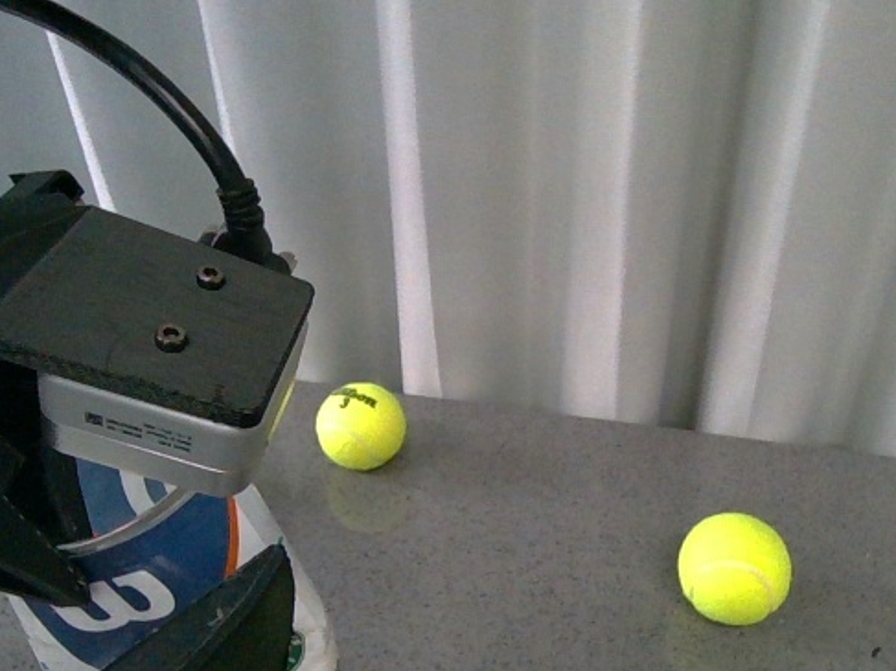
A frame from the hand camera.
- Verify: width of the yellow tennis ball at pixel (733, 561) > 100 mm? Return a boolean.
- false
- Find the distance between the yellow tennis ball at pixel (733, 561) and the camera. (Unit: millimetres)
- I'd say 429 mm.
